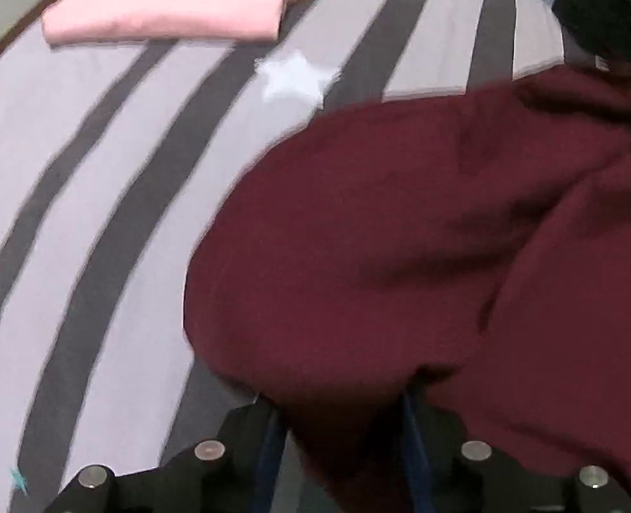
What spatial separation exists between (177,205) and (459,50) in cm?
27.8

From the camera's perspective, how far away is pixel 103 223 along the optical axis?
0.249 m

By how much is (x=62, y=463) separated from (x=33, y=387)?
54 mm

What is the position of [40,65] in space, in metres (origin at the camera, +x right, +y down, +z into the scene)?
(-0.324, -0.222, 0.337)

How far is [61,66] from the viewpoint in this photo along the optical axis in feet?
1.080

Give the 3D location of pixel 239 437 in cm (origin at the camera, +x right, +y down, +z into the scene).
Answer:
(-1.9, 4.3, 8.6)

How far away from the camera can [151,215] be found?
0.814 ft

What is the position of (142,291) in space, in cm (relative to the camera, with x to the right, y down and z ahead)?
(-10.8, 2.1, 22.9)

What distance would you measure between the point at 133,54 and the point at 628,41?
1.757 ft

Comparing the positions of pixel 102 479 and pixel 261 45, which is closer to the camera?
pixel 102 479

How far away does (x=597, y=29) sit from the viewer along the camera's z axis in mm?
316

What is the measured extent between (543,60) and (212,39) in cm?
32.2

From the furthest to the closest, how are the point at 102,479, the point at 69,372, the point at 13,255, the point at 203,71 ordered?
the point at 203,71 > the point at 13,255 > the point at 69,372 > the point at 102,479

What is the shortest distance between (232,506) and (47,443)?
0.213m

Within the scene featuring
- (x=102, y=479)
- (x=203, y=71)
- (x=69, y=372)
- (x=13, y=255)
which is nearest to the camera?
(x=102, y=479)

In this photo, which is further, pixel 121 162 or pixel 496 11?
pixel 496 11

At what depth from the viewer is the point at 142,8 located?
31.6 centimetres

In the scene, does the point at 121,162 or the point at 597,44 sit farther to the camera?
the point at 597,44

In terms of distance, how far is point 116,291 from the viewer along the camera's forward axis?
22.9 centimetres

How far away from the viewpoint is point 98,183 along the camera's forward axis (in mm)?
262

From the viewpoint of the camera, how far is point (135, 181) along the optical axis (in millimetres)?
259

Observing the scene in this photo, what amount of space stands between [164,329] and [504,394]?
0.186 meters

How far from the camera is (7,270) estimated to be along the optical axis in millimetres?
239
